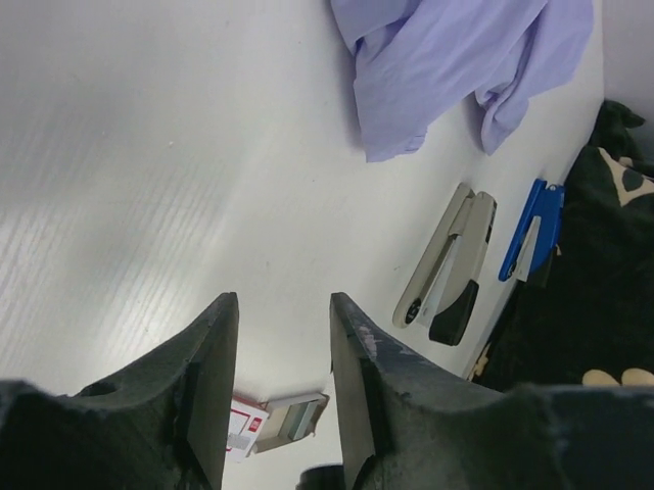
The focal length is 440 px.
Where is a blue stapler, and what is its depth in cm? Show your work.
Location: (529, 255)
Edge pixels: (522, 279), (553, 185)
Apparent size = sqrt((553 - 522)**2 + (279 - 185)**2) = 99 px
Real size ~ 13.6 cm
Depth = focal length * real size / apparent size = 440 * 13.6 / 99 = 60.4 cm
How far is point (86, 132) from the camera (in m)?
0.167
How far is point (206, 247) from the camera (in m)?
0.230
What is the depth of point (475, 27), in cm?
20.2
